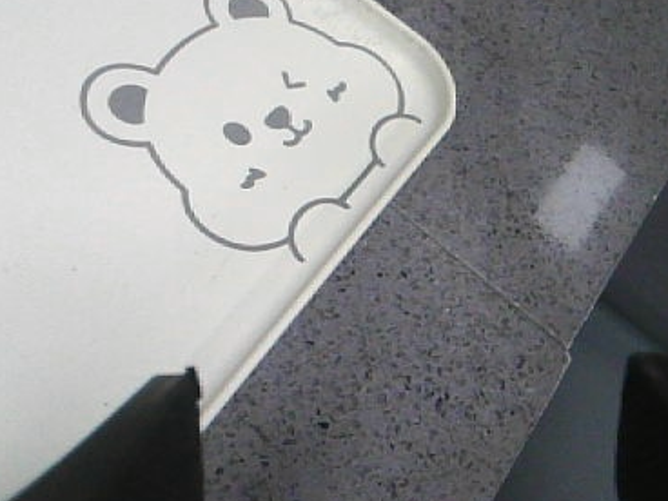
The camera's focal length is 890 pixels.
Please report the distance between the lens and the point at [215, 333].
(A) 40.5 centimeters
(B) 20.5 centimeters
(C) 28.8 centimeters
(D) 14.6 centimeters
C
Please report the distance between the lens and the point at [60, 171].
(A) 8.8 centimeters
(B) 13.3 centimeters
(C) 30.0 centimeters
(D) 19.9 centimeters
C
Please report the distance between the lens and the point at [460, 82].
(A) 37.7 centimeters
(B) 9.3 centimeters
(C) 18.8 centimeters
A
Please report the distance between the lens and the point at [432, 178].
(A) 34.8 centimeters
(B) 72.7 centimeters
A
Please report the distance between the lens and the point at [64, 265].
(A) 42.1 centimeters
(B) 92.1 centimeters
(C) 62.2 centimeters
(D) 28.4 centimeters
D
Please report the distance between the lens and the point at [601, 247].
(A) 58.6 centimeters
(B) 35.8 centimeters
B
How far away does the point at [543, 93] sit from the point where this was shot?
(A) 38.9 centimeters
(B) 22.1 centimeters
(C) 68.4 centimeters
(D) 120.3 centimeters
A
